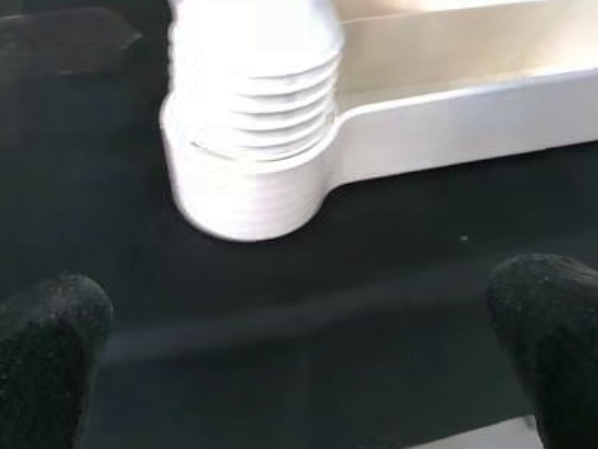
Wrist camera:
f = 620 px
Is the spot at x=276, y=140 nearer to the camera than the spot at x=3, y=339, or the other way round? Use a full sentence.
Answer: Checking the spot at x=3, y=339 against the spot at x=276, y=140, the one with less depth is the spot at x=3, y=339.
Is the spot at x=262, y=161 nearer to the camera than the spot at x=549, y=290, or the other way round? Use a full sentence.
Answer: Checking the spot at x=549, y=290 against the spot at x=262, y=161, the one with less depth is the spot at x=549, y=290.
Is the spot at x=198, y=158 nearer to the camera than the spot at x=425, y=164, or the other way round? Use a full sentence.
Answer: Checking the spot at x=425, y=164 against the spot at x=198, y=158, the one with less depth is the spot at x=198, y=158.
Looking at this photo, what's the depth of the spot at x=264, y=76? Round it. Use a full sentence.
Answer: In camera coordinates, the spot at x=264, y=76 has a depth of 8 inches.
